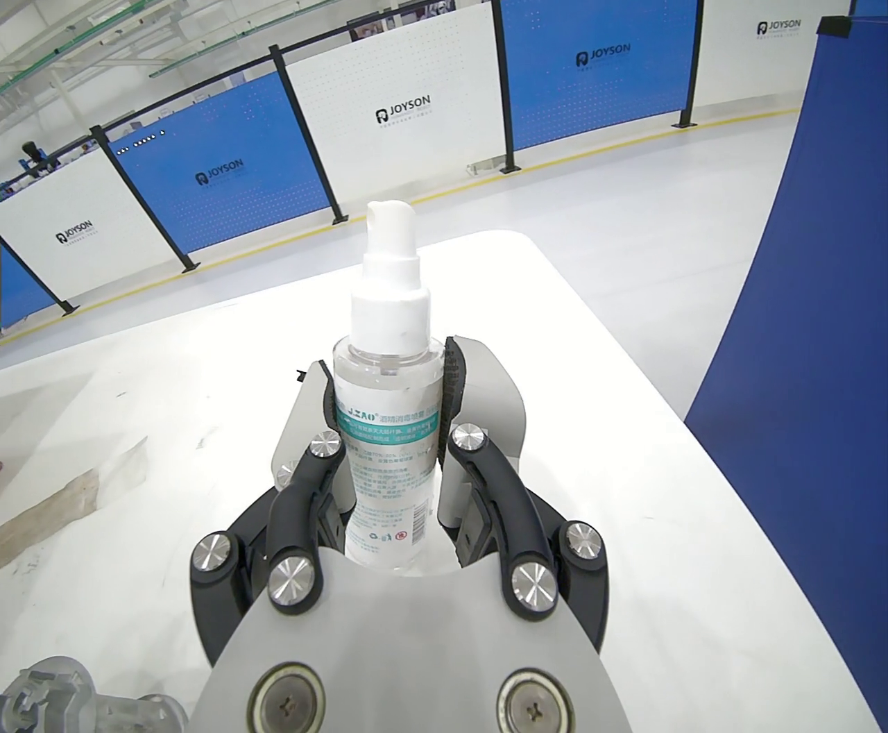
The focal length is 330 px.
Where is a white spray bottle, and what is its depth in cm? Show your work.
Position in the image: (390, 365)
Edges: (334, 385), (441, 385)
Size in pixels = 441 - 334 = 107 px
True size: about 3.3 cm
Distance = focal length * true size / size in pixels = 330 * 3.3 / 107 = 10.2 cm
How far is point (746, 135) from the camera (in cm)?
223.2
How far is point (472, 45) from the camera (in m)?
2.196
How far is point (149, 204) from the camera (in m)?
2.604
